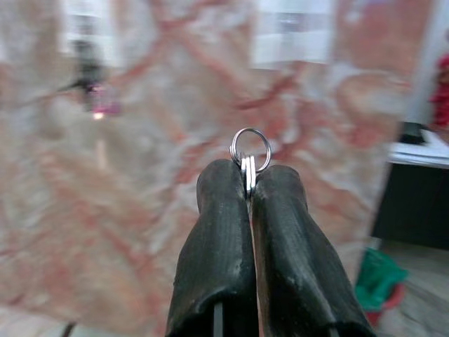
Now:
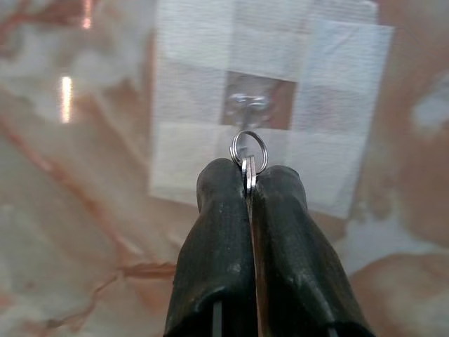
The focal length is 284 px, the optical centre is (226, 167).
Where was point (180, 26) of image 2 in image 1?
out of view
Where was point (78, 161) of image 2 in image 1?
[216, 52]
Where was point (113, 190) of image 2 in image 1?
[230, 62]
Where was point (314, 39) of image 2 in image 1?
out of view
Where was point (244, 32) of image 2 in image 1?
out of view
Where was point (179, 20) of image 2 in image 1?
out of view
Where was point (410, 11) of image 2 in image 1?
out of view
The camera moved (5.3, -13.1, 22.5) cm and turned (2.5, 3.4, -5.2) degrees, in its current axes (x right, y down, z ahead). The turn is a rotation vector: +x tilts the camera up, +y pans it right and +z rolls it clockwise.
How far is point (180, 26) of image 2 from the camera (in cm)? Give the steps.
Same point in image 1: out of view, so can't triangulate
Estimated depth ~ 11.3 cm
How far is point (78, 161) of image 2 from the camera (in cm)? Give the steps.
Same point in image 1: (216, 52)
Lens distortion: small
Without the rotation = (216, 52) rotated by (-2.5, -3.4, 5.2) degrees = (209, 65)
Disparity in x = 209 - 78 = 131 px
Pixels from centre = 209 - 226 = -17 px
Depth = (focal length * move right - pixels from centre * move ahead) / disparity = (284 * 5.3 - (-17) * 22.5) / 131 = (1505.2 - (-382.5)) / 131 = 1887.7 / 131 = 14.4 cm
